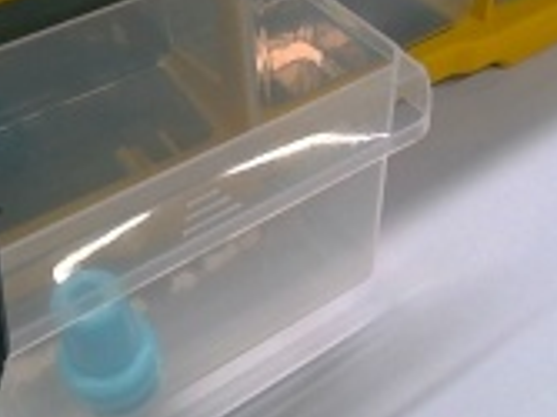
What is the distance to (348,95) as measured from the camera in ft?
0.502

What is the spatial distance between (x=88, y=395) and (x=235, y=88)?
104mm

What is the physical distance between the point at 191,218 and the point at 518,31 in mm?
225

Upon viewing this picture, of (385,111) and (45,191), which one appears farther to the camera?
(45,191)

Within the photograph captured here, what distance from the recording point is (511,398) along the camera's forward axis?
216 mm

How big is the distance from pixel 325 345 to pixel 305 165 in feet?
0.320

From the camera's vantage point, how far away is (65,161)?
222 millimetres

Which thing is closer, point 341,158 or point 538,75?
point 341,158

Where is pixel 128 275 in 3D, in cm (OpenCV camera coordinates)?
(-2.8, 1.2, 13.5)

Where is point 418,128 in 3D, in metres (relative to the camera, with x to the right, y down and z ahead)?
(0.031, -0.018, 0.158)

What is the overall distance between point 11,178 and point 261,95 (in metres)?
0.079

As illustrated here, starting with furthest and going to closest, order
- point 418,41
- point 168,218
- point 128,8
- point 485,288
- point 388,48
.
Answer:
point 418,41 → point 485,288 → point 128,8 → point 388,48 → point 168,218

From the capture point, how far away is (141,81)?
216 millimetres

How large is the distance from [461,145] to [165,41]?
0.451 feet

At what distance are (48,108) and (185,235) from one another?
86 mm

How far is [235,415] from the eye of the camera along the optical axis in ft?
0.708

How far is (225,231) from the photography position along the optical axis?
142 mm

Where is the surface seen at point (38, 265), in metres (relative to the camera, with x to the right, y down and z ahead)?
(-0.042, 0.010, 0.128)

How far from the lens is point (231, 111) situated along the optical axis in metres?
0.242

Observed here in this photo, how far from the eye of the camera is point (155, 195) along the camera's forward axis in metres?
0.135

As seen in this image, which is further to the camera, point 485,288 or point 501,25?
point 501,25

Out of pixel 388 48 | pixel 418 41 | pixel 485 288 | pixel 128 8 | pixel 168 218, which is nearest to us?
pixel 168 218

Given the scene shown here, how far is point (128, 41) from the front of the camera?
20.0 cm
